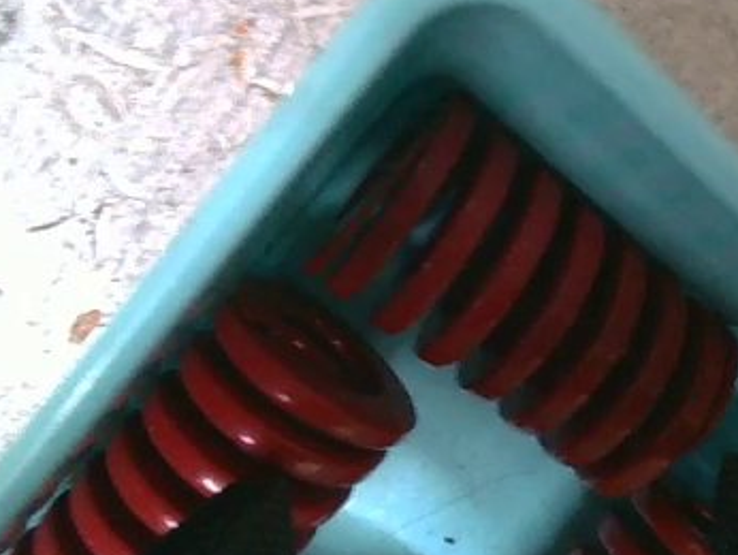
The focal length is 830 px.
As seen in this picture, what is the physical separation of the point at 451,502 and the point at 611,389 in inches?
1.67

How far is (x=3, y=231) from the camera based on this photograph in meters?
0.12

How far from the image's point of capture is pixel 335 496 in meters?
0.11

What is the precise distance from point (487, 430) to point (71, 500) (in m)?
0.06

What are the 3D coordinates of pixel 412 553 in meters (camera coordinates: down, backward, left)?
(0.045, -0.137, -0.008)

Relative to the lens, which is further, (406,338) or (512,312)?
(406,338)

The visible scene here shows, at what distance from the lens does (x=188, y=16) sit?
11.6 centimetres

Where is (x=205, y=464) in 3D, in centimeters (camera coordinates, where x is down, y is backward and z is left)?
(2.2, -10.2, 1.9)

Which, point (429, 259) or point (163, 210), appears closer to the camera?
point (429, 259)

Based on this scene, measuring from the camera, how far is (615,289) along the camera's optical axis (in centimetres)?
10.1

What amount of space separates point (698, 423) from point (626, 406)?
0.01 meters

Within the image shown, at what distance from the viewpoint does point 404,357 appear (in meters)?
0.13

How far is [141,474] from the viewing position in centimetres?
10.6

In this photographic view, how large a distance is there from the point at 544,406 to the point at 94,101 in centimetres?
7.4

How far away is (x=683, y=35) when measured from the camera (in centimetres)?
11.5

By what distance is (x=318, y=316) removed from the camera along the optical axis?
0.376 feet

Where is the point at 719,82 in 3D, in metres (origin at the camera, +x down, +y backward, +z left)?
(-0.029, -0.117, -0.053)

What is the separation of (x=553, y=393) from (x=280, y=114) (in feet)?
0.17

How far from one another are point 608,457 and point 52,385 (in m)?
0.08

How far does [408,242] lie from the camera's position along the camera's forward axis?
0.328 feet

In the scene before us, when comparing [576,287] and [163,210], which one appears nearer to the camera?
[576,287]
